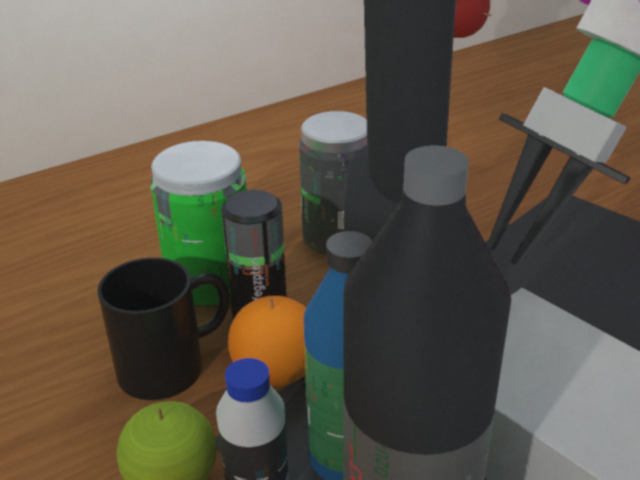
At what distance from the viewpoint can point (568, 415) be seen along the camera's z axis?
0.553m

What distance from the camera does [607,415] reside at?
552 mm

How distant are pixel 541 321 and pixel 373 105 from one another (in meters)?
0.222

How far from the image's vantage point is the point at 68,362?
717 millimetres

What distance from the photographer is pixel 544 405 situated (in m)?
0.561

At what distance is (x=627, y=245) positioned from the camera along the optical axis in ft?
2.801

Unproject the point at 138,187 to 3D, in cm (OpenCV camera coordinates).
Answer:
(-22.5, -6.5, 97.5)

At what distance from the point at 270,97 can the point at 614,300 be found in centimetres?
59.8

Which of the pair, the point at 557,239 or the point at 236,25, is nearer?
the point at 557,239

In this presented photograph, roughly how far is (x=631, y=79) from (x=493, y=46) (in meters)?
0.766

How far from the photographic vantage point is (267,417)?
54.0cm

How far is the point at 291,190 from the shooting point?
963 millimetres

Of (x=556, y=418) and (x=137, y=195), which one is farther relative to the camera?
(x=137, y=195)

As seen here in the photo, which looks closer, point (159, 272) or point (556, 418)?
point (556, 418)

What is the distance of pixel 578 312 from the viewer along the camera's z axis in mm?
762

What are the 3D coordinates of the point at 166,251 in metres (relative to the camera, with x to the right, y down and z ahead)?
(-0.147, 0.011, 0.754)

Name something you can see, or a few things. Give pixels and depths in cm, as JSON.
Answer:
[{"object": "mug", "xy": [159, 334], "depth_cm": 63.8}, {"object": "jar", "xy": [195, 207], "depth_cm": 70.9}]

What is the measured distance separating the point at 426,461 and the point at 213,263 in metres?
0.368
